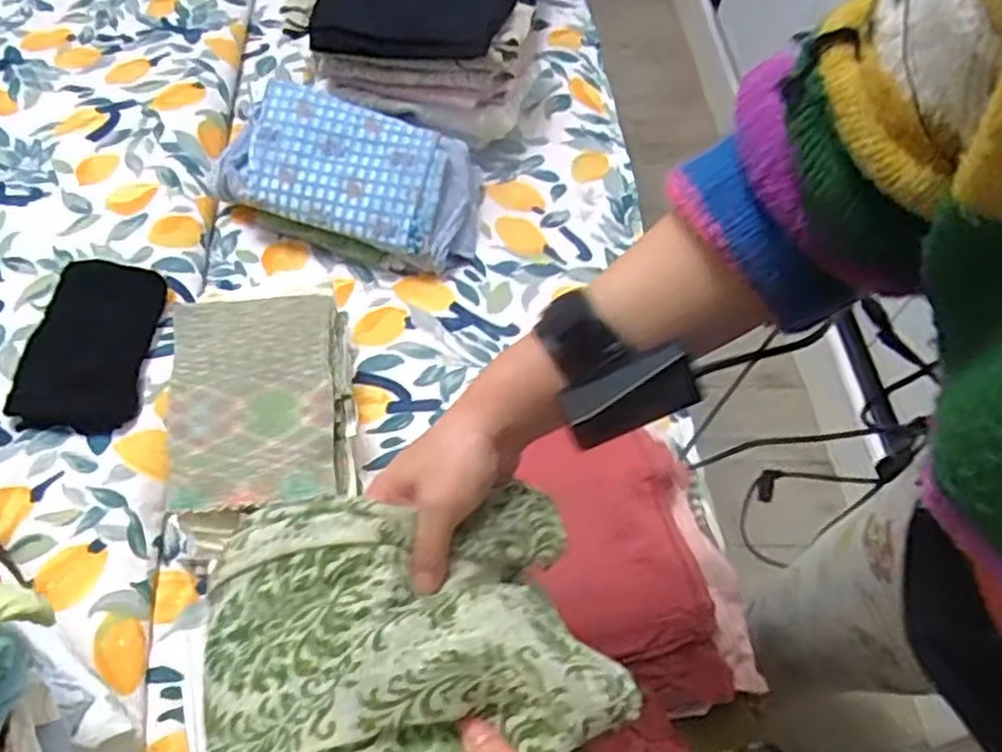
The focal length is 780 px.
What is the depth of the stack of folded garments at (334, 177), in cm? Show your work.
Edges: (225, 151), (474, 245)
True size ~ 31.4 cm
Apparent size = sqrt((474 - 225)**2 + (245 - 151)**2) = 266 px
Distance = focal length * true size / apparent size = 780 * 31.4 / 266 = 92.1 cm
